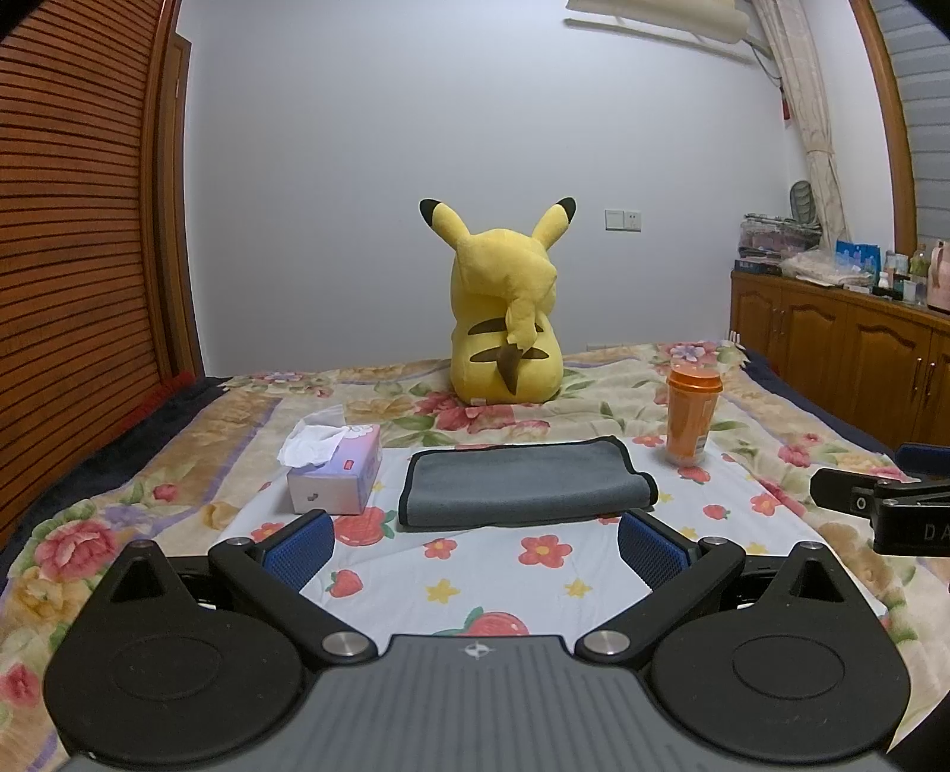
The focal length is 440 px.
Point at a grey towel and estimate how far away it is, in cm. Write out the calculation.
Pixel: (523, 484)
Endpoints: (401, 493), (651, 475)
Apparent span = sqrt((651 - 401)**2 + (493 - 475)**2) = 251 px
Actual span ~ 29.7 cm
Depth = focal length * actual span / apparent span = 440 * 29.7 / 251 = 52.1 cm
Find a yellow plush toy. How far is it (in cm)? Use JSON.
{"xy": [505, 321], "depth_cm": 85.0}
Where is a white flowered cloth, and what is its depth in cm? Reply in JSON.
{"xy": [493, 565], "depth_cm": 41.3}
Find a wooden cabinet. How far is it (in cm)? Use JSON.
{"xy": [844, 357], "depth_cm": 114.4}
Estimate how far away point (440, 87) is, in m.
1.475
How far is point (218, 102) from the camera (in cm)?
136.9
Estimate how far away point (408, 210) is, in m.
1.666
